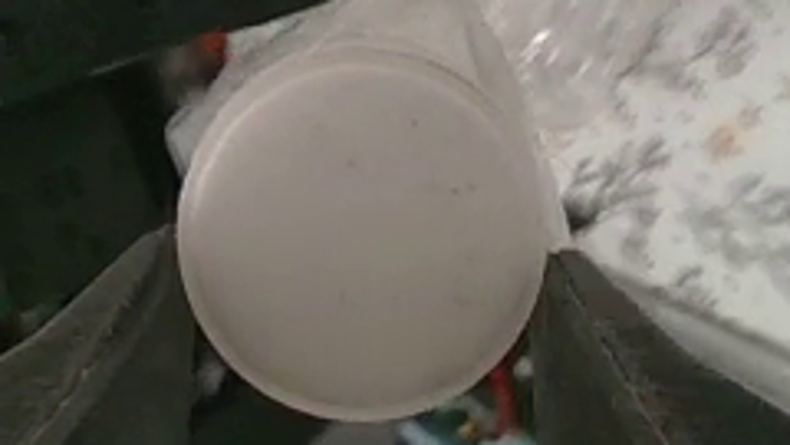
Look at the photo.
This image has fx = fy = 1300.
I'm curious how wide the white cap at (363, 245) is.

40 mm, roughly.

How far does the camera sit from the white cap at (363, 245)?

I'd estimate 137 mm.

